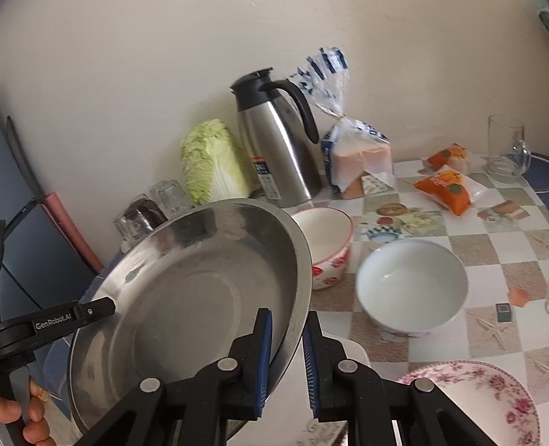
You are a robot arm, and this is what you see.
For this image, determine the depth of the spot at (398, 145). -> 50.9 cm
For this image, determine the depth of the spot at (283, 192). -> 50.8 cm
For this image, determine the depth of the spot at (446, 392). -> 14.6 cm
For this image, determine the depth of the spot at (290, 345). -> 10.4 cm
